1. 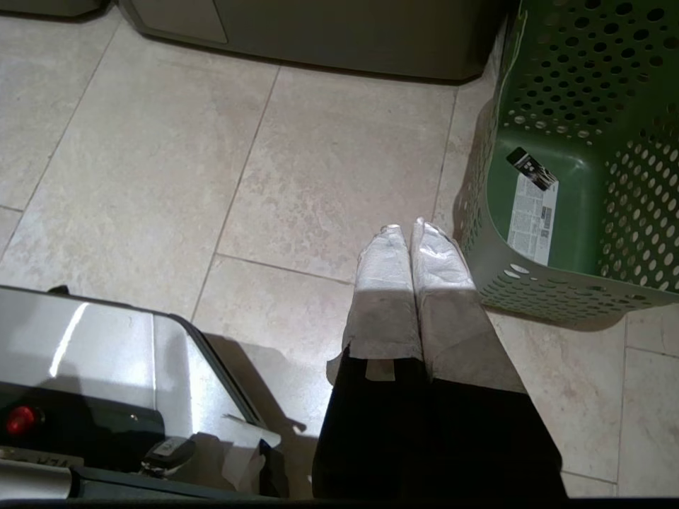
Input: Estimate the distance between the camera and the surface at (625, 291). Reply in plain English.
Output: The camera's distance to the surface at (625, 291) comes out to 0.436 metres.
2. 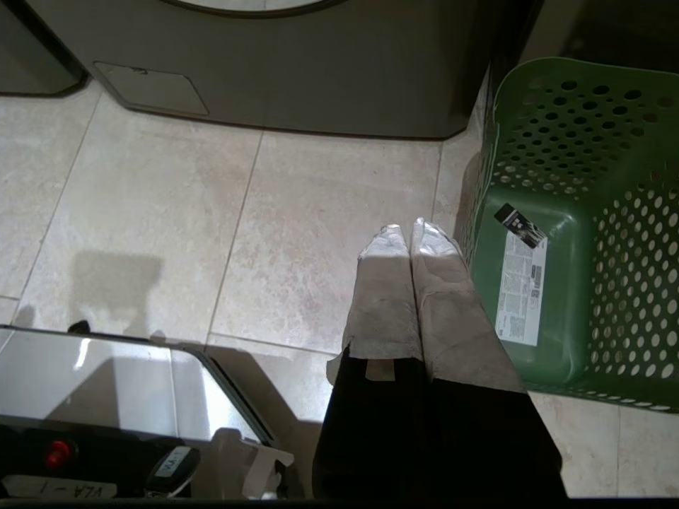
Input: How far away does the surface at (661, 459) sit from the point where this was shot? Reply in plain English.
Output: From the viewpoint of this photo, the surface at (661, 459) is 0.662 metres away.
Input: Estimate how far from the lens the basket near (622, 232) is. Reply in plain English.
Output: Along the camera's viewing axis, the basket near (622, 232) is 0.662 metres out.
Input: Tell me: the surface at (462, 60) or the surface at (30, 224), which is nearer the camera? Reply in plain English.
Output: The nearer to the camera, of the surface at (462, 60) and the surface at (30, 224), is the surface at (462, 60).
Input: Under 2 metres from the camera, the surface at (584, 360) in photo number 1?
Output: yes
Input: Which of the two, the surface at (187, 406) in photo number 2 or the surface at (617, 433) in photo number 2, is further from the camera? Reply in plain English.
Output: Of the surface at (187, 406) in photo number 2 and the surface at (617, 433) in photo number 2, the more distant from the viewpoint is the surface at (617, 433) in photo number 2.
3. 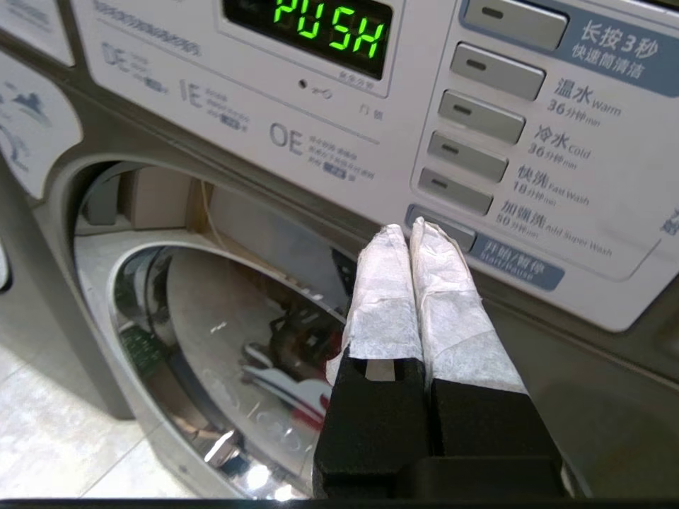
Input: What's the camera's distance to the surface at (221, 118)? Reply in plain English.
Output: The estimated depth of the surface at (221, 118) from the camera is 0.216 metres.
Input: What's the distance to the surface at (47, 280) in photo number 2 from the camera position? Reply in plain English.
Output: From where the picture was taken, the surface at (47, 280) in photo number 2 is about 0.819 metres away.
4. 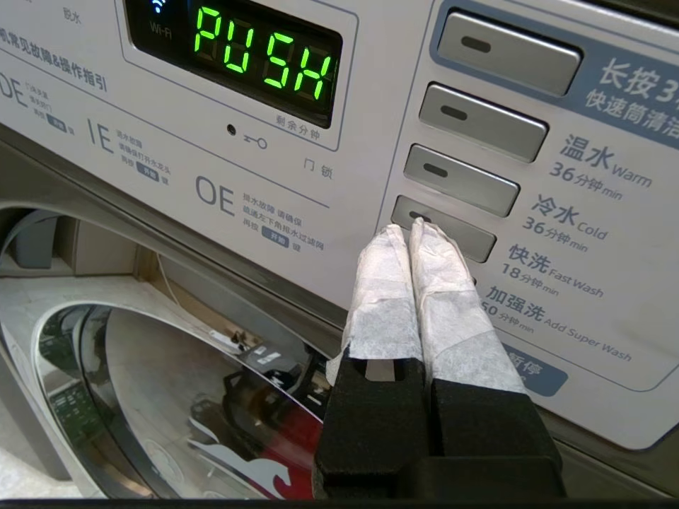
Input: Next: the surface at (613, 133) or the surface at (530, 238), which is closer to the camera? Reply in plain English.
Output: In the comparison between the surface at (613, 133) and the surface at (530, 238), the closer to the camera is the surface at (613, 133).
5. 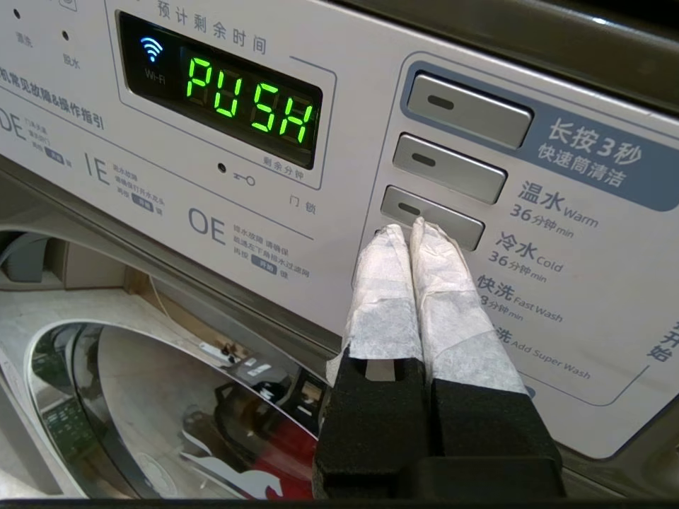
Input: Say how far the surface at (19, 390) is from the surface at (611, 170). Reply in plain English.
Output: The surface at (611, 170) lies at a distance from the surface at (19, 390) of about 0.541 metres.
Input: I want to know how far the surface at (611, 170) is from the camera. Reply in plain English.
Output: The surface at (611, 170) sits 0.113 metres from the camera.
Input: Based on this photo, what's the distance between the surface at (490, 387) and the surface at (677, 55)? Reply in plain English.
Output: The vector from the surface at (490, 387) to the surface at (677, 55) has a length of 0.084 metres.
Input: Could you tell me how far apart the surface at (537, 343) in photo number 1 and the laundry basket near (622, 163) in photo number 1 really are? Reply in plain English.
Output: From the surface at (537, 343) in photo number 1 to the laundry basket near (622, 163) in photo number 1 it is 0.319 metres.
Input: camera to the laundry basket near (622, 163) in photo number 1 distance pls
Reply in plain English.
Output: The range from the camera to the laundry basket near (622, 163) in photo number 1 is 0.700 metres.
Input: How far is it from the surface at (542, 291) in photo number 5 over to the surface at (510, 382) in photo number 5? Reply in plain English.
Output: The surface at (542, 291) in photo number 5 and the surface at (510, 382) in photo number 5 are 0.072 metres apart.
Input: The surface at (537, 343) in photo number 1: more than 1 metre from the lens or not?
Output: no
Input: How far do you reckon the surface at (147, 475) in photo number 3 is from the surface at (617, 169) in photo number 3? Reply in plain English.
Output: A string stretched from the surface at (147, 475) in photo number 3 to the surface at (617, 169) in photo number 3 would measure 1.047 metres.
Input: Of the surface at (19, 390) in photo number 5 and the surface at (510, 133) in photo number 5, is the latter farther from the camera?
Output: no
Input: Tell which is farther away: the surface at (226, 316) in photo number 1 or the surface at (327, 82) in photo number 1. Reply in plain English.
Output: Comparing the surface at (226, 316) in photo number 1 with the surface at (327, 82) in photo number 1, the object at greater depth is the surface at (327, 82) in photo number 1.
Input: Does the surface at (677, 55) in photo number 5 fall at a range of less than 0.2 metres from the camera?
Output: yes
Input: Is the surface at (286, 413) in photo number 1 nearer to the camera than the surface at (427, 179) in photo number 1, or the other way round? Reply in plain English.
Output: Of the surface at (427, 179) in photo number 1 and the surface at (286, 413) in photo number 1, nearest the camera position is the surface at (286, 413) in photo number 1.
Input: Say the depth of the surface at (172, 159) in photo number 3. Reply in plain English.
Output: The depth of the surface at (172, 159) in photo number 3 is 0.272 metres.
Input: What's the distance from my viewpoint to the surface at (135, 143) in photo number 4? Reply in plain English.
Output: The distance from the camera to the surface at (135, 143) in photo number 4 is 0.195 metres.
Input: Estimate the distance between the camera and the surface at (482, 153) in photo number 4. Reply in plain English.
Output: From the lens, the surface at (482, 153) in photo number 4 is about 0.126 metres away.
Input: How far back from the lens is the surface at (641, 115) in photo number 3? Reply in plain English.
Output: Seen from the camera, the surface at (641, 115) in photo number 3 lies at a depth of 0.123 metres.
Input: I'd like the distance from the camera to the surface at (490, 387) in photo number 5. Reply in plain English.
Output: From the lens, the surface at (490, 387) in photo number 5 is about 0.078 metres away.
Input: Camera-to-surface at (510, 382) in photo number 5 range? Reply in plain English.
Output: The surface at (510, 382) in photo number 5 sits 0.079 metres from the camera.
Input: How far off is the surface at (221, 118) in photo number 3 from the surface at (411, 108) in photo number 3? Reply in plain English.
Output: Going straight from the surface at (411, 108) in photo number 3 to the surface at (221, 118) in photo number 3 covers 0.099 metres.
